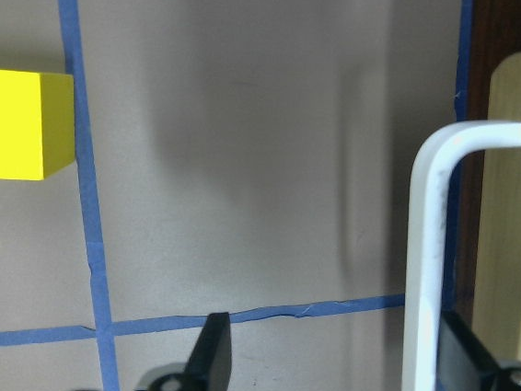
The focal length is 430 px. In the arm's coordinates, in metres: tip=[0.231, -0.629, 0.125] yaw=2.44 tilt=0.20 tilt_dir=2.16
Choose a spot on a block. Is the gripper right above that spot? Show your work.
Block: pixel (38, 148)
Where the gripper would land: (279, 230)
Gap right in the picture ≈ -0.122 m
Gap up in the picture ≈ 0.066 m
Picture right, in the arm's axes = (cos(yaw), sin(yaw)) = (cos(2.44), sin(2.44)) = (-0.764, 0.645)
Picture up, in the arm's axes = (-sin(yaw), cos(yaw)) = (-0.645, -0.764)
Move = gap right × picture right + gap up × picture up = -0.122 × (-0.764, 0.645) + 0.066 × (-0.645, -0.764) = (0.051, -0.129) m
Target = tip + move = (0.231, -0.629) + (0.051, -0.129) = (0.282, -0.758) m
Length of the move = √(0.051² + (-0.129)²) = 0.139 m
Lined up (within 0.02 m)? 0.139 ≥ 0.02, so no
